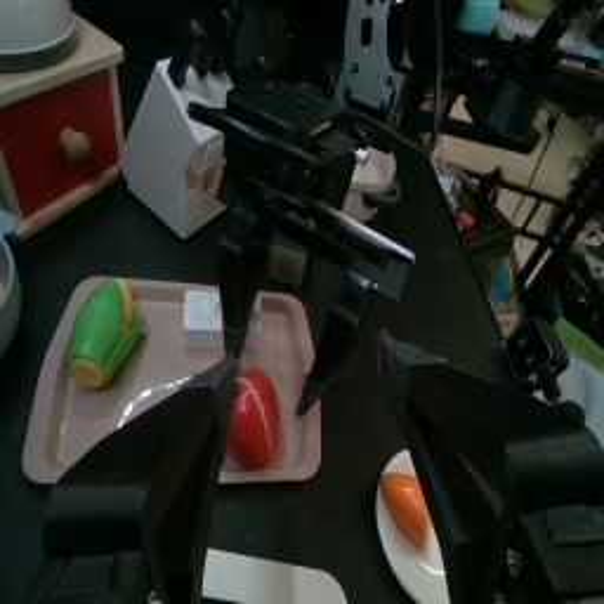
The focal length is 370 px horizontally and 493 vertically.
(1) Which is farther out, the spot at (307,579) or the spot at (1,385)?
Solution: the spot at (1,385)
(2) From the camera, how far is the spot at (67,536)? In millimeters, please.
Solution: 68 mm
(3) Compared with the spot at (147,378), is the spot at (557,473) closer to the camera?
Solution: yes
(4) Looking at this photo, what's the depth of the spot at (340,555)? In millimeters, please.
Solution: 280 mm
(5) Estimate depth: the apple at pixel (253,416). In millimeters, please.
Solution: 276 mm
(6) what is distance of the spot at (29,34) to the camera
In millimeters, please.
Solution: 309 mm
